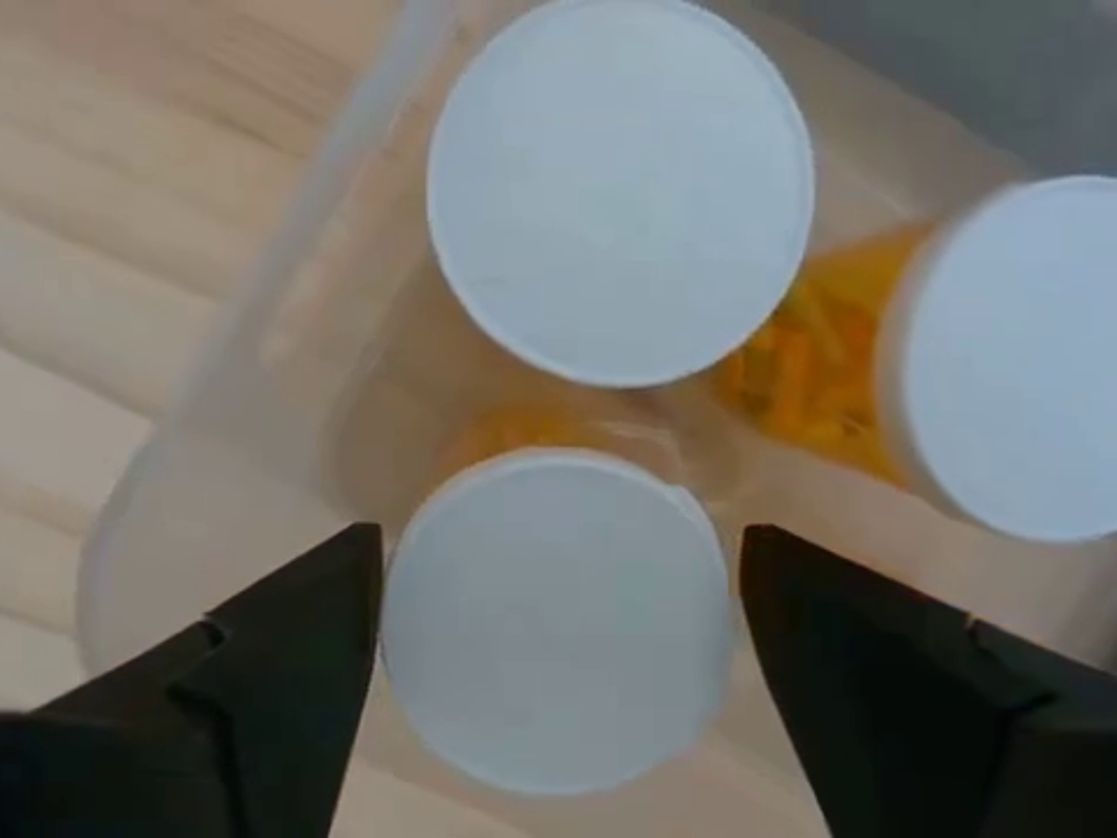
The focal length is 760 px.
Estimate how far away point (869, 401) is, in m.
0.099
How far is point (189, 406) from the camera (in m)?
0.158
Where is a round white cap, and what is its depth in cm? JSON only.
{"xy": [1059, 348], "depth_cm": 9.3}
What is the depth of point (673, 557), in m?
0.096
